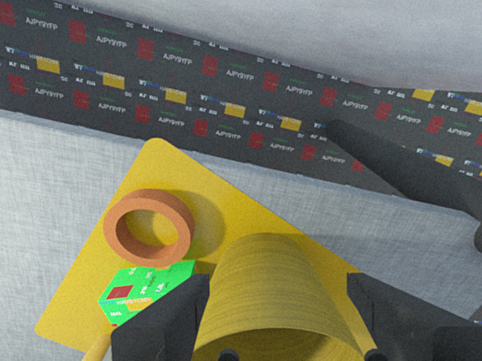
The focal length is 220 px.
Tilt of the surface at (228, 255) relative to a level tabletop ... 79°
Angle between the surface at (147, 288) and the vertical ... 0°
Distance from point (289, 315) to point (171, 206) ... 167 millimetres
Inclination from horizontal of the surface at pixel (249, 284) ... 81°
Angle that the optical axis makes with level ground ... 65°
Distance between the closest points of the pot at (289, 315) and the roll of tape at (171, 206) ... 43 millimetres
